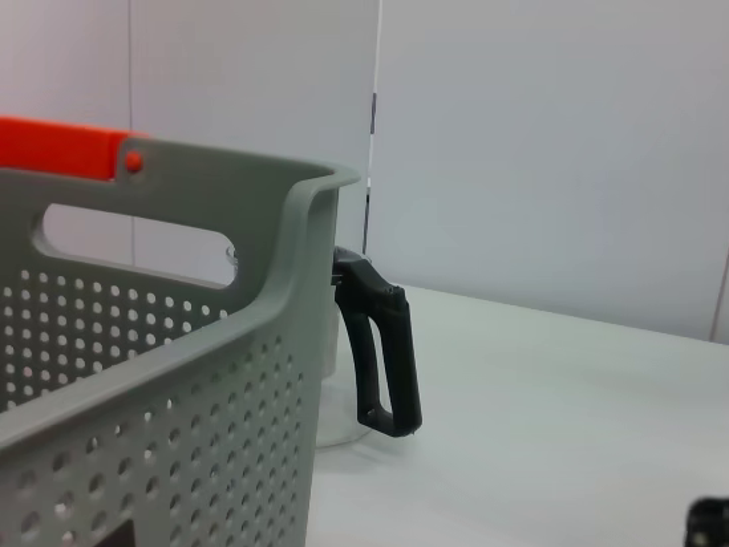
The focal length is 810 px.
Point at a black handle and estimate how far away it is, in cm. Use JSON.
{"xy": [367, 298], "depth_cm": 47.5}
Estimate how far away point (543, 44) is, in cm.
81.6
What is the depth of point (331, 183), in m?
0.28
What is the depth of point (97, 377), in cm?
19.1
